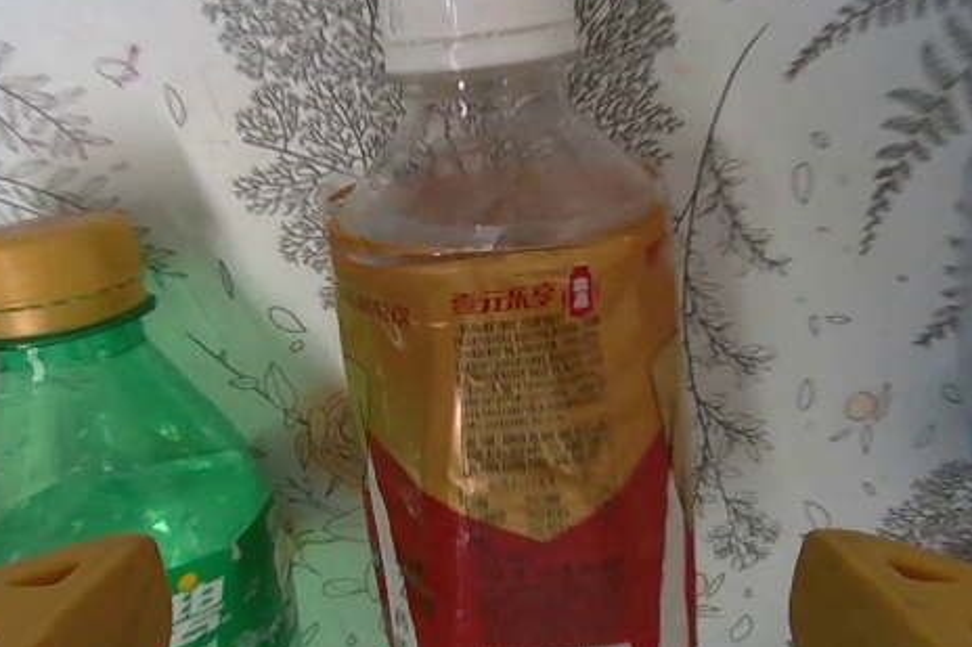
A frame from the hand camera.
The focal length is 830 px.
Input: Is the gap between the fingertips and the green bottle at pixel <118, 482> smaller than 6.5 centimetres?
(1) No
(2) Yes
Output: (1) No
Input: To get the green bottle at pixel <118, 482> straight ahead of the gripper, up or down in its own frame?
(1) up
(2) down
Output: (2) down
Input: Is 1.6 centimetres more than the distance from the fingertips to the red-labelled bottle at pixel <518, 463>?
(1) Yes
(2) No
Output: (2) No
